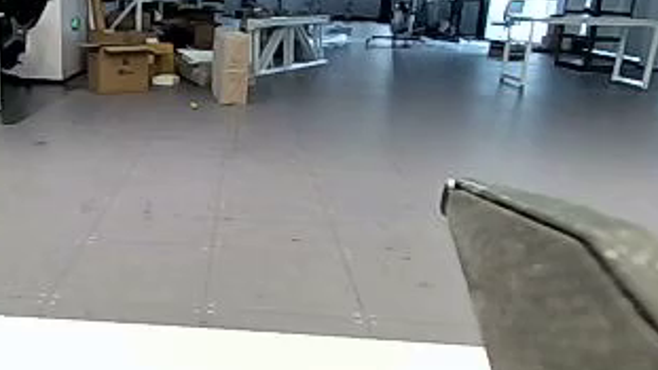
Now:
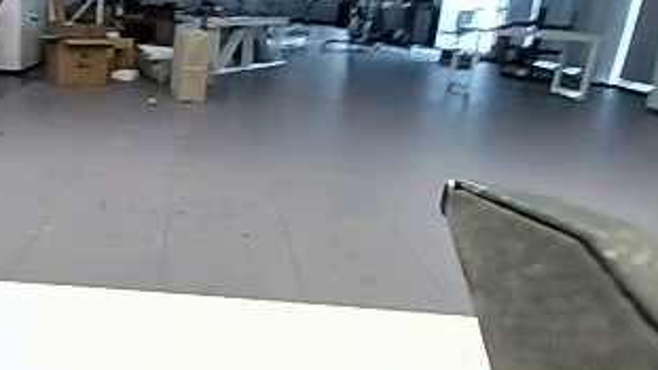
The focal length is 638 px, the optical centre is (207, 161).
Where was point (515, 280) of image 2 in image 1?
on the gripper
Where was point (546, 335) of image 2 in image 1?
on the gripper
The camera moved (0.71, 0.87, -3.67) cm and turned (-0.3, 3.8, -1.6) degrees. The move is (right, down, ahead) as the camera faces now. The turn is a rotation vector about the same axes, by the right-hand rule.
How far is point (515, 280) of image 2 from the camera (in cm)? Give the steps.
Match in image 1: it moves with the camera, so can't triangulate
Depth ≈ 7.8 cm
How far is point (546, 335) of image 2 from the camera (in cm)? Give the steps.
Match in image 1: it moves with the camera, so can't triangulate
Depth ≈ 7.1 cm
